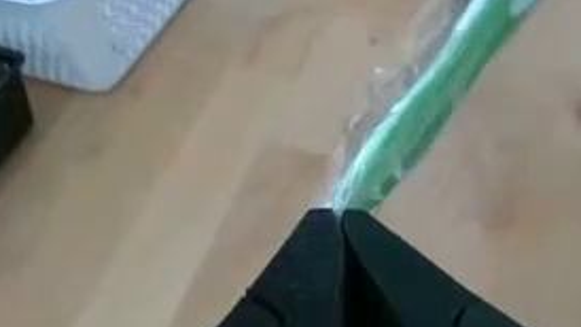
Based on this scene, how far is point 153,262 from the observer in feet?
1.172

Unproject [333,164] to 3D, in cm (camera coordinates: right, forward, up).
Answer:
(2.3, 37.3, 0.0)

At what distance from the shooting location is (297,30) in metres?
0.448

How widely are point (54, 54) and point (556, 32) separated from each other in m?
0.304

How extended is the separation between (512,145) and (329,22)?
149 mm

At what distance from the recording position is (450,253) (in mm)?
333

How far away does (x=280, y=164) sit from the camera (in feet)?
1.255

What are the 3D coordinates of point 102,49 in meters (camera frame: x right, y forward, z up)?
(-0.116, 0.415, 0.070)

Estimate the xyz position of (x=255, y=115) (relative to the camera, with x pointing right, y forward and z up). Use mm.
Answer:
(-21, 408, 29)

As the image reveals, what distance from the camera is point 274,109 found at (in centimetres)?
40.9

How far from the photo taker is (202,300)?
1.114 feet

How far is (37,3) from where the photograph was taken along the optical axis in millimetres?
370

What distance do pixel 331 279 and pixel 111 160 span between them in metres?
0.343

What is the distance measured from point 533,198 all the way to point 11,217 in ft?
0.931

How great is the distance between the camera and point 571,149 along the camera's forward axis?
35.7 centimetres

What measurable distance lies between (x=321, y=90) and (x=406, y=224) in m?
0.106

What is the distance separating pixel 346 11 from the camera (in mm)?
452

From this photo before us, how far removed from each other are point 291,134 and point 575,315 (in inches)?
6.80
